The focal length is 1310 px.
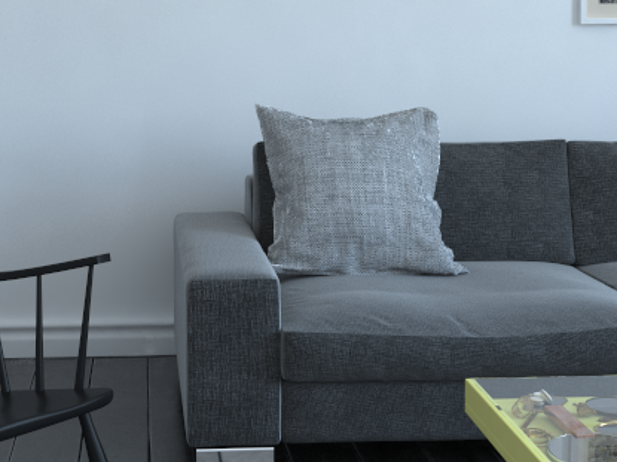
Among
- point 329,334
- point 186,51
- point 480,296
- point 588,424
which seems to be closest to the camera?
point 329,334

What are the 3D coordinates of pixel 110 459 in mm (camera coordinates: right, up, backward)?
(-492, -563, -3315)

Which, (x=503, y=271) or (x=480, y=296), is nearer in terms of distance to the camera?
(x=480, y=296)

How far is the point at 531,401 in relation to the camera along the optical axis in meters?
11.3

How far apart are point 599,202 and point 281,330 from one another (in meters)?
1.28

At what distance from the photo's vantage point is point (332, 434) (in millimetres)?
3212

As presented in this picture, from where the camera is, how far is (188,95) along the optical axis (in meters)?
4.18

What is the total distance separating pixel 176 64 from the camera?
416 cm

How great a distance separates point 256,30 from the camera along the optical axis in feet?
13.7

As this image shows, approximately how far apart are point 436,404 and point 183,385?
625mm

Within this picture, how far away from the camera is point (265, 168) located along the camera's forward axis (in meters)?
3.88

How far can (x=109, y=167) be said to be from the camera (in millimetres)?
4184

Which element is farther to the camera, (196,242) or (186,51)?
(186,51)

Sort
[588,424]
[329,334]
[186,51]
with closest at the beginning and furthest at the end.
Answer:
[329,334] < [186,51] < [588,424]

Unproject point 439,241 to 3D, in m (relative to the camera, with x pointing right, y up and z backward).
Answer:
(0.35, -0.02, -3.62)

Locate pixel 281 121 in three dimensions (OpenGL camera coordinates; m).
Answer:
(-0.08, 0.31, -3.71)

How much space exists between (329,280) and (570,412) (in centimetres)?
802

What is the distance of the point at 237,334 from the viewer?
3.14 m

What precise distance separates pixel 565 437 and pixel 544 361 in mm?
8029

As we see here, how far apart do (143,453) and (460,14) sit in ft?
5.88

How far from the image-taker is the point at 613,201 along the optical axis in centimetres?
398

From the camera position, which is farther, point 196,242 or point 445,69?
point 445,69

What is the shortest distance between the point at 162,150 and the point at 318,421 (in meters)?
1.32
